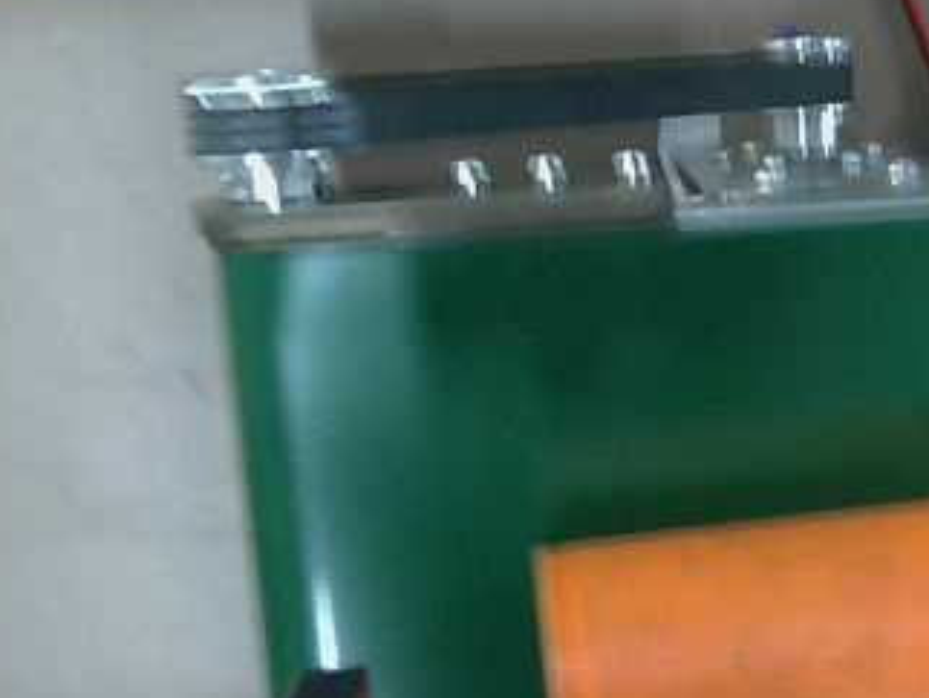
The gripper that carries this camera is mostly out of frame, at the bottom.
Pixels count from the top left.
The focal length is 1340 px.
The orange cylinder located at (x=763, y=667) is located 59mm from the end effector's fingertips.
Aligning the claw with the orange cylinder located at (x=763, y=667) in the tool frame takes 3mm right and 22mm down.
